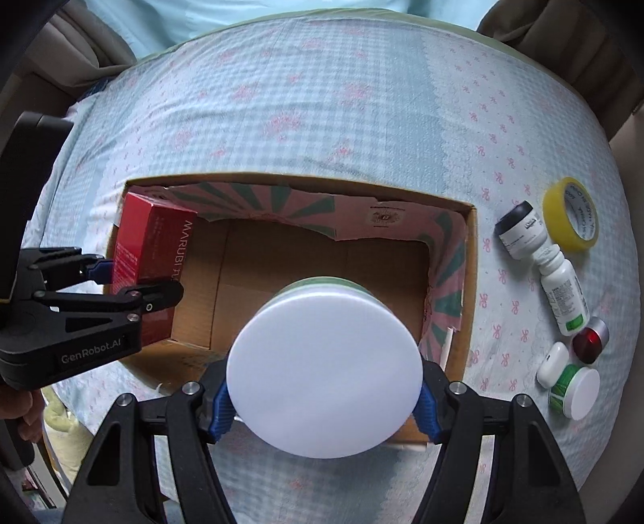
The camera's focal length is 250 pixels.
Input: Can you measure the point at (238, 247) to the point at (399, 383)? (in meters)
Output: 0.225m
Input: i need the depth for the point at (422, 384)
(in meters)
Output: 0.081m
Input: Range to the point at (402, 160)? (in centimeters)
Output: 24.3cm
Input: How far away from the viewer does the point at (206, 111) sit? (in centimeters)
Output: 28.9cm
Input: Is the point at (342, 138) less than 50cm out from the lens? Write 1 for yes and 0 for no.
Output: 1
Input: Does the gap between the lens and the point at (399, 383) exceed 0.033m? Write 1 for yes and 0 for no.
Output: 1
